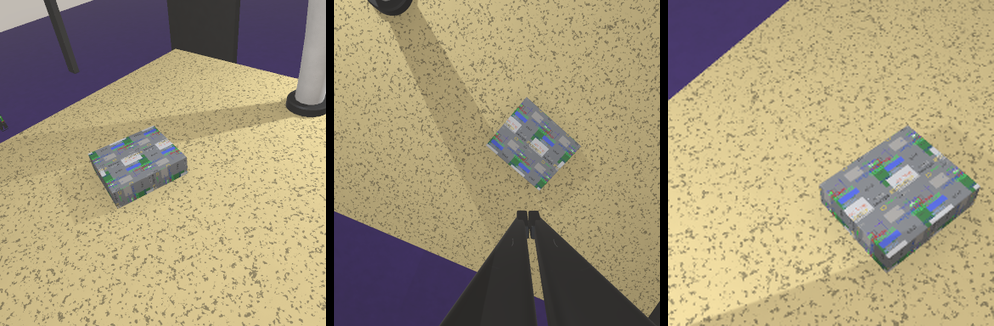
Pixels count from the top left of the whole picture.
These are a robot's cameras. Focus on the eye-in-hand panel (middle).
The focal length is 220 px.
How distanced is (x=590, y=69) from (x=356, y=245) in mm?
1648

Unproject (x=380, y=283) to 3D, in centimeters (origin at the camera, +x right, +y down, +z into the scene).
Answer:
(-76.2, 79.5, 148.8)

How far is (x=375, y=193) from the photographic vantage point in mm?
513

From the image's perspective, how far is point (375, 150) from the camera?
1.620ft

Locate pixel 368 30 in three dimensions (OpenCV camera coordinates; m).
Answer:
(-0.252, -0.262, 0.448)

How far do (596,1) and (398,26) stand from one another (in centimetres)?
38.4

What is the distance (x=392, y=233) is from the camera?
52.9cm

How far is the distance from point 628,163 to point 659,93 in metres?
0.152

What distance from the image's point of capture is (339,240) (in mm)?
1452

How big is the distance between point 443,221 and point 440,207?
0.034m

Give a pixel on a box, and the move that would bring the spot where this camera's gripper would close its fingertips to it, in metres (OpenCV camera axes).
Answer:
[533, 144], offset (0.049, -0.074, 0.265)

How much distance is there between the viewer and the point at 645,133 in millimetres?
436

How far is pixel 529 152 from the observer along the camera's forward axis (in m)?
0.424

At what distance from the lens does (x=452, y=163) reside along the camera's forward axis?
0.484 m

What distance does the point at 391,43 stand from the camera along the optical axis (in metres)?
0.449
